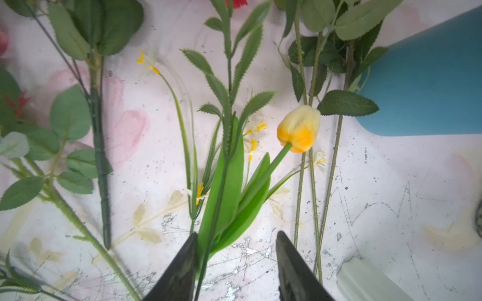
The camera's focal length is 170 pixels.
hand-frame displacement to the yellow tulip at (298,128) - 0.050 m right, 0.038 m up, 0.067 m forward.
